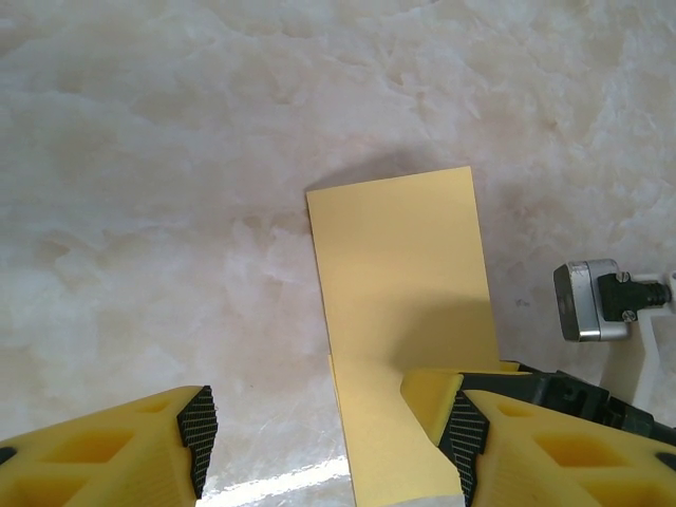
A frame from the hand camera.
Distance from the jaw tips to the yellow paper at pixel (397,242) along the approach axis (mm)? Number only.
150
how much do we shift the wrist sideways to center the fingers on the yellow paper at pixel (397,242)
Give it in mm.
36 to the right
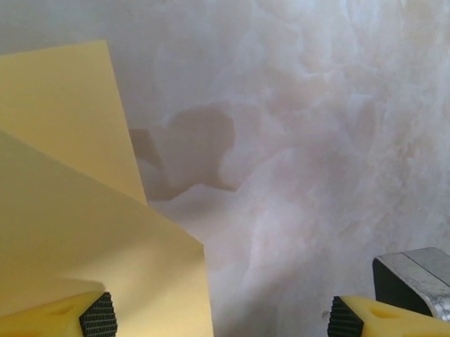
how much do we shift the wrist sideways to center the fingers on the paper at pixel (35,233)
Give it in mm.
41 to the left
